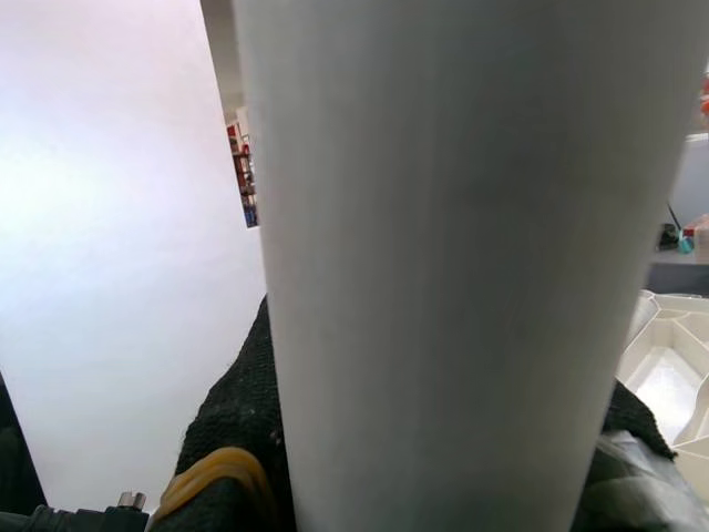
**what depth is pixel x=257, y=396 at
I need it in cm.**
About 6.7 centimeters.

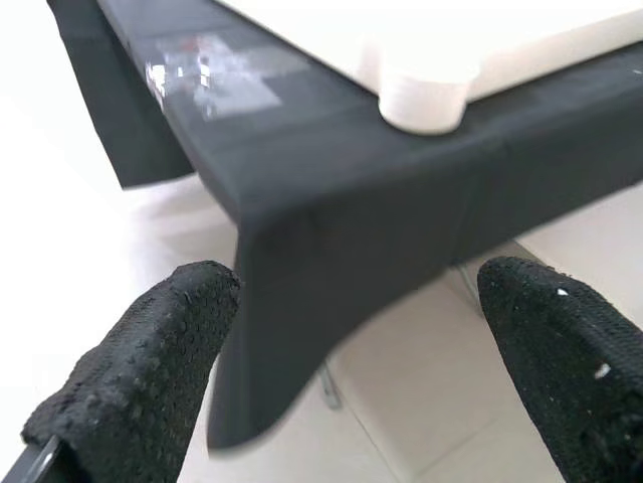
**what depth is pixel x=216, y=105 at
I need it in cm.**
About 29.0 centimeters.

